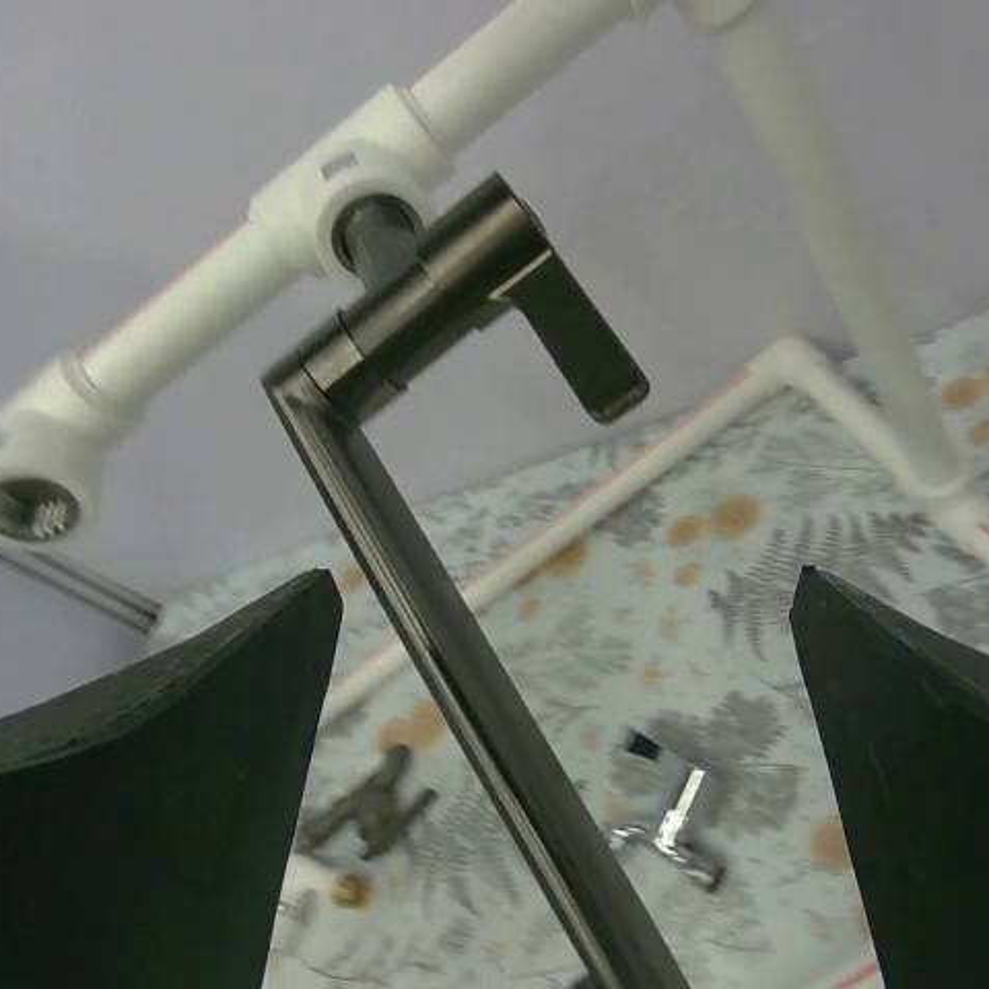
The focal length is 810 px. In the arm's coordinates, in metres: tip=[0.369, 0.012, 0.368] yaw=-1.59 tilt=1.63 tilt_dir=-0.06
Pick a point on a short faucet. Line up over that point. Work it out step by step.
Short faucet: pixel (668, 835)
Going straight down, the gripper lands at: (976, 977)
Error right in the picture ~ -0.141 m
Error up in the picture ~ 0.089 m
Picture right, in the arm's axes = (cos(yaw), sin(yaw)) = (cos(-1.59), sin(-1.59)) = (-0.019, -1.000)
Picture up, in the arm's axes = (-sin(yaw), cos(yaw)) = (1.000, -0.019)
Move = error right * picture right + error up * picture up = -0.141 * (-0.019, -1.000) + 0.089 * (1.000, -0.019) = (0.092, 0.139) m
New position = tip + move = (0.369, 0.012) + (0.092, 0.139) = (0.461, 0.151) m
Length of the move = sqrt(0.092**2 + 0.139**2) = 0.167 m
Lined up to begin with (within 0.02 m)? 0.167 >= 0.02, so no
